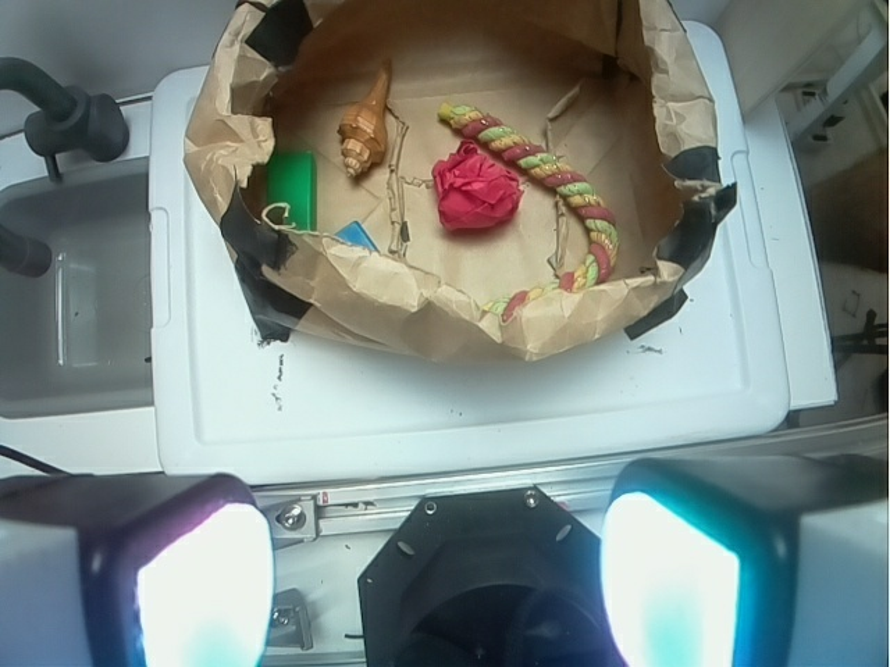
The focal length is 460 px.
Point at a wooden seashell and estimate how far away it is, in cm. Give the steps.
Location: (363, 125)
Endpoints: (343, 117), (384, 119)
Span in the image = √((384 − 343)² + (119 − 117)²) = 41 px
Actual span ≈ 2.7 cm
Depth = focal length × actual span ÷ span in the image = 460 × 2.7 ÷ 41 = 30.3 cm
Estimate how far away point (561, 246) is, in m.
0.30
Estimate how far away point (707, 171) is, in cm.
19.6
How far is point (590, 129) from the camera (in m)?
0.31
